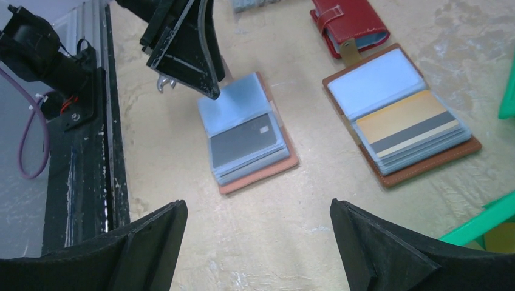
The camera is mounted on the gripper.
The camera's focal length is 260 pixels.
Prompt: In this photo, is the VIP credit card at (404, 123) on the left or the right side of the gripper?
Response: Right.

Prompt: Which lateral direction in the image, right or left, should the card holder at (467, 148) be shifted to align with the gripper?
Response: Left.

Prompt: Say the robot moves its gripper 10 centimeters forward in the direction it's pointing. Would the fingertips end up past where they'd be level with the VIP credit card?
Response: No.

